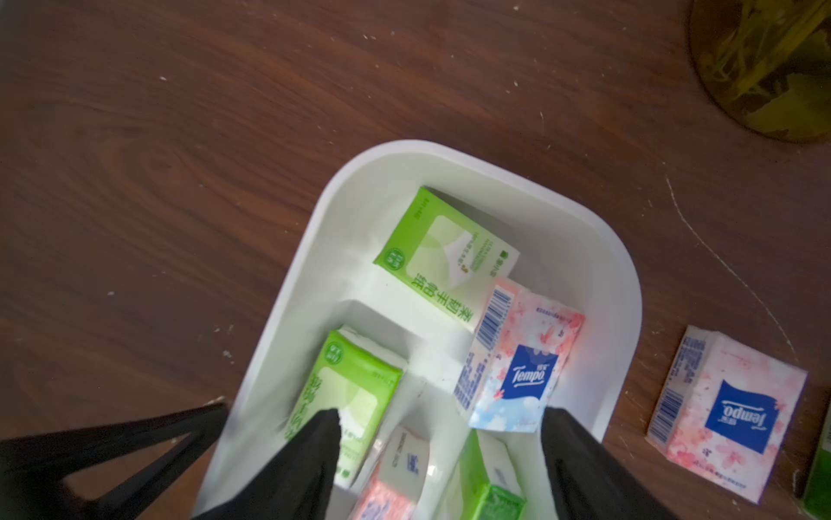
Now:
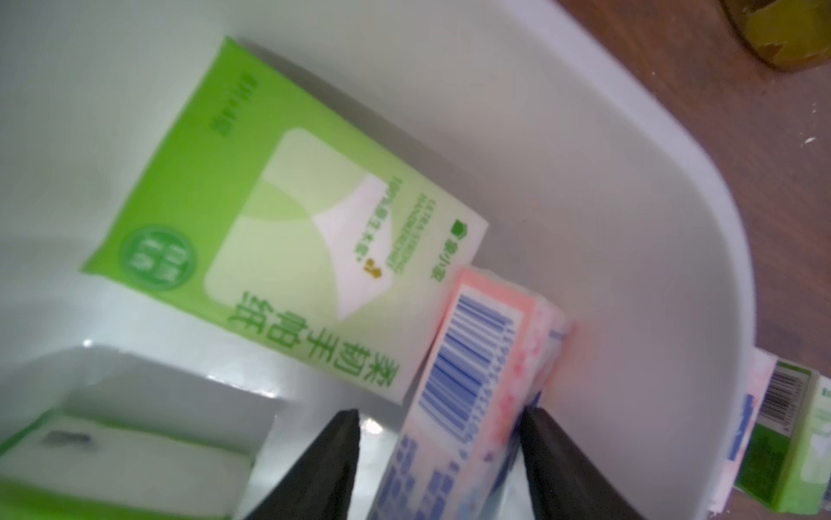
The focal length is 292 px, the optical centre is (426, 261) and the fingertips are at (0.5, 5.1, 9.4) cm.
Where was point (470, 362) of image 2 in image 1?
[495, 317]
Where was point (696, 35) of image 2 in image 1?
[702, 134]
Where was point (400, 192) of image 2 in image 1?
[477, 238]
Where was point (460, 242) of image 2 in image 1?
[504, 260]
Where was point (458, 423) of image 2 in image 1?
[489, 343]
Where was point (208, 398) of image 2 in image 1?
[392, 330]
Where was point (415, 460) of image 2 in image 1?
[472, 360]
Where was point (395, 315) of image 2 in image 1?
[473, 290]
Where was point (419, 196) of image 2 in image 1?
[486, 240]
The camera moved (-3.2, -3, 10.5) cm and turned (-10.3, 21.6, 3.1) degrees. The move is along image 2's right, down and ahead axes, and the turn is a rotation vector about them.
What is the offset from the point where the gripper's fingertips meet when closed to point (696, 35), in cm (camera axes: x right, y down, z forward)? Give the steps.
Same point in image 1: (702, 134)
Lens distortion: small
Corrected for the turn = (702, 134) rotated by (10.3, -21.6, -3.1) degrees = (550, 94)
Shift in x = 550 - 696 = -146 px
Pixels from centre = 550 - 426 = 124 px
Depth = (focal length * move right - pixels from centre * move ahead) / shift = (292 * (-3.2) - 124 * 10.5) / (-146) = (-934.4 - 1302) / (-146) = -2236.4 / (-146) = 15.3 cm
Right of the camera ≈ 14.2 cm
Down from the camera ≈ -11.1 cm
Offset = (right, down, depth) - fingertips = (14.2, -11.1, 15.3) - (0.5, 5.1, 9.4) = (13.7, -16.2, 5.9) cm
Is that point where the fingertips would close? no
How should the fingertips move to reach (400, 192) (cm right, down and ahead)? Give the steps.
Same point in image 1: (477, 238)
Lens distortion: small, but non-square pixels can throw off triangulation
Estimated depth ≈ 8.1 cm
Right of the camera = (x - centre x) * depth / focal length = (400 - 426) * 8.1 / 292 = -0.7 cm
Down from the camera = (y - centre y) * depth / focal length = (192 - 261) * 8.1 / 292 = -1.9 cm
Offset = (right, down, depth) - fingertips = (-0.7, -1.9, 8.1) - (0.5, 5.1, 9.4) = (-1.2, -7.0, -1.3) cm
Is that point where the fingertips would close? no
